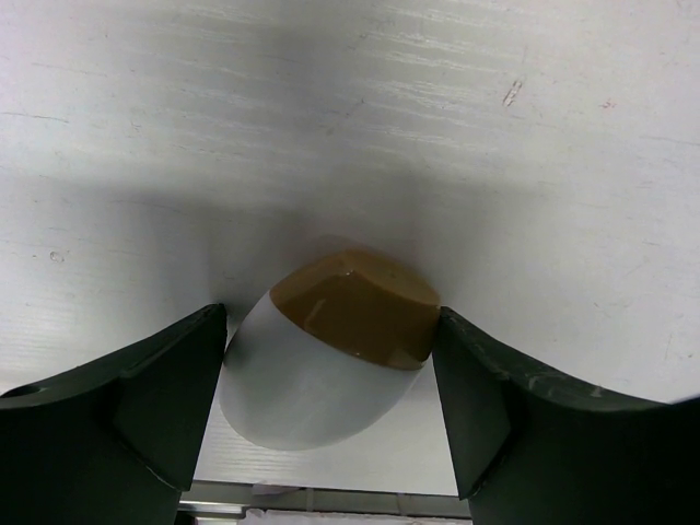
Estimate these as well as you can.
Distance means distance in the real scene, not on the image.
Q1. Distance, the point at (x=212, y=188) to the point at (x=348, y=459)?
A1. Straight line: 14.9 cm.

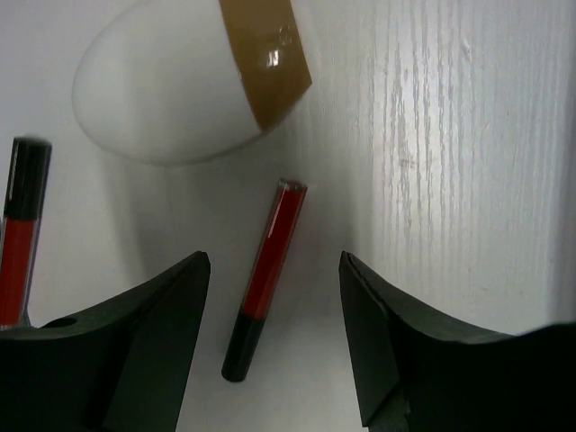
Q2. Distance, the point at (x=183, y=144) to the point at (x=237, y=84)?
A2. Straight line: 3.2 cm.

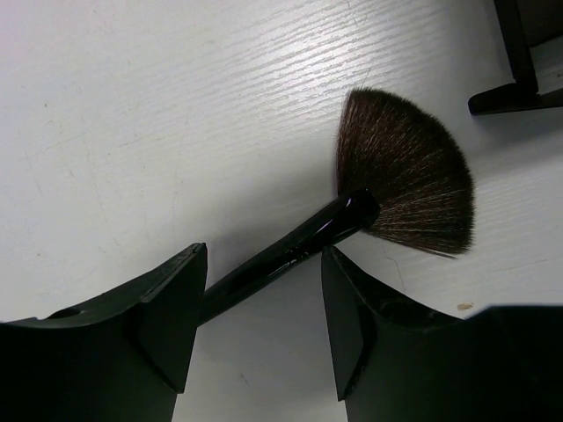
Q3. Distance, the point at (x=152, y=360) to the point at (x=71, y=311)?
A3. Straight line: 2.4 cm.

